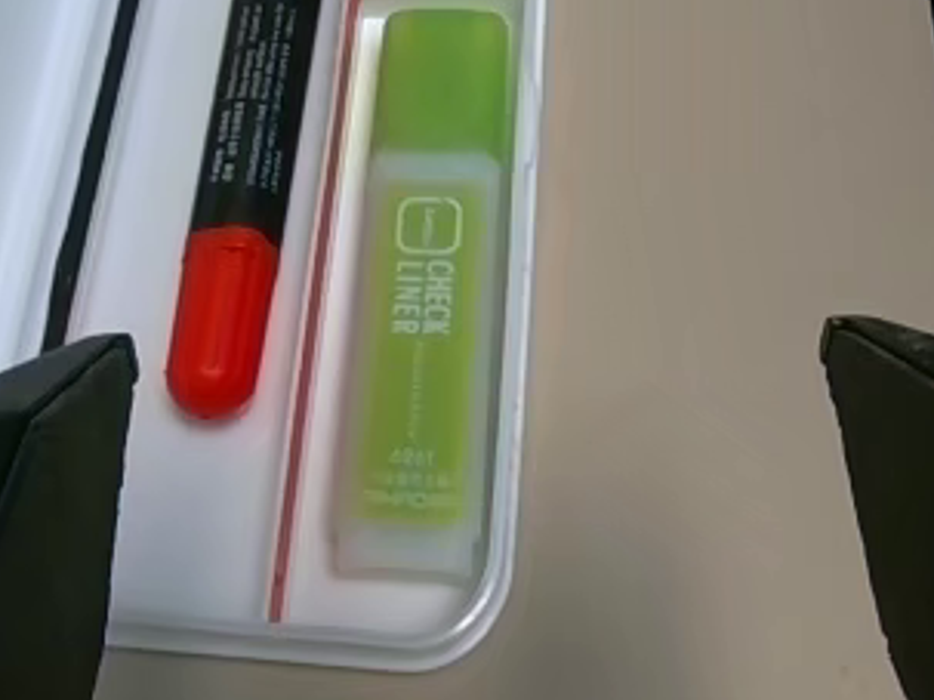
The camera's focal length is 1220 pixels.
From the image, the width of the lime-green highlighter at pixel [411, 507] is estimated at 2.5 centimeters.
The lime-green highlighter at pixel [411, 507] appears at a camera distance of 20.0 centimeters.
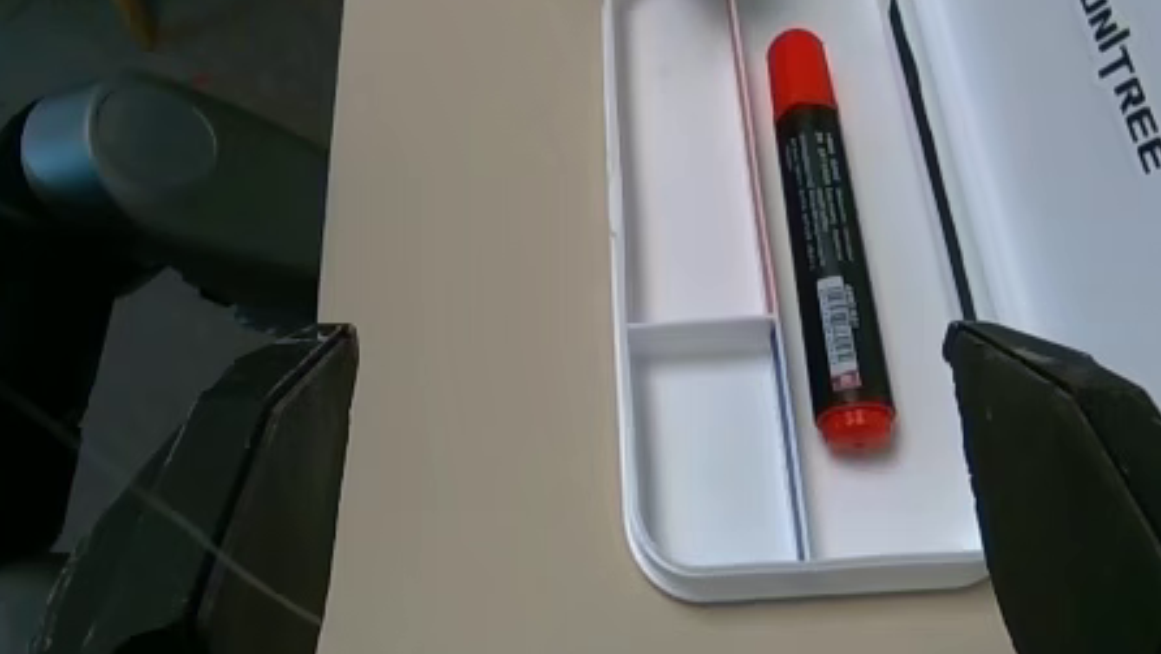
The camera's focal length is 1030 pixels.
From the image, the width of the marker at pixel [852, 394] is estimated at 1.6 centimeters.
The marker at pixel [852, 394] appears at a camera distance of 22.9 centimeters.
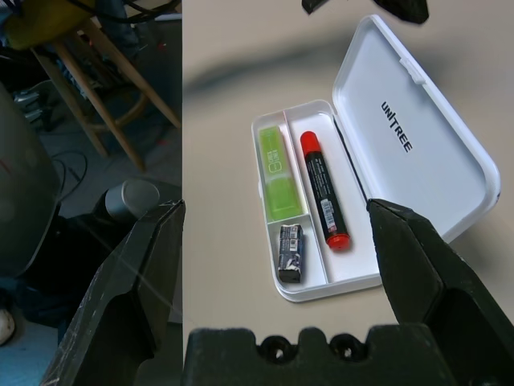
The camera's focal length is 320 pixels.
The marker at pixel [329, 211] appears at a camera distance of 24.8 centimeters.
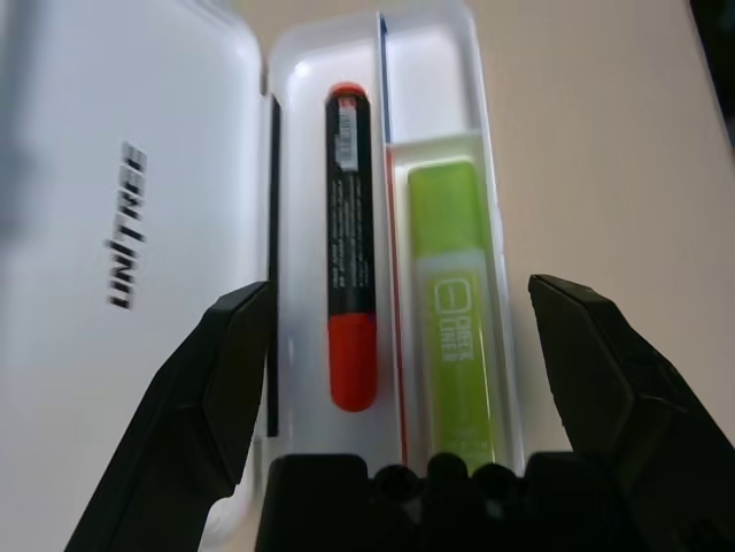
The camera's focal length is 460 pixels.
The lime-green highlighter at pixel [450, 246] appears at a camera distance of 15.7 centimeters.
